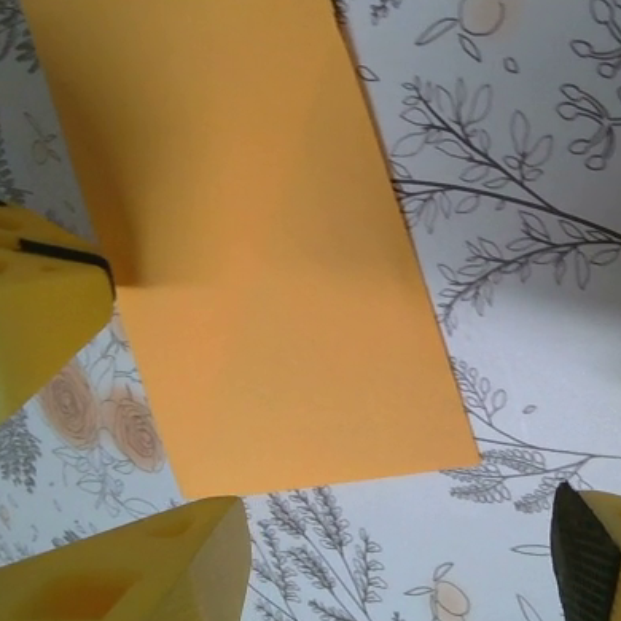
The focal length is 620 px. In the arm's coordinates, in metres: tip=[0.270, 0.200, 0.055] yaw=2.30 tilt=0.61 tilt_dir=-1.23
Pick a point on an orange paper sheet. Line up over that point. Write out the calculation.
Orange paper sheet: pixel (214, 113)
Where the gripper would land: (520, 414)
Error right in the image ~ -0.080 m
Error up in the image ~ 0.063 m
Image right, in the arm's axes = (cos(yaw), sin(yaw)) = (cos(2.30), sin(2.30)) = (-0.666, 0.746)
Image up, in the arm's axes = (-sin(yaw), cos(yaw)) = (-0.746, -0.666)
Move = error right * image right + error up * image up = -0.080 * (-0.666, 0.746) + 0.063 * (-0.746, -0.666) = (0.006, -0.102) m
New position = tip + move = (0.270, 0.200) + (0.006, -0.102) = (0.276, 0.098) m
Distance to move = sqrt(0.006**2 + (-0.102)**2) = 0.102 m
Lined up before the move (within 0.02 m)? 0.102 >= 0.02, so no
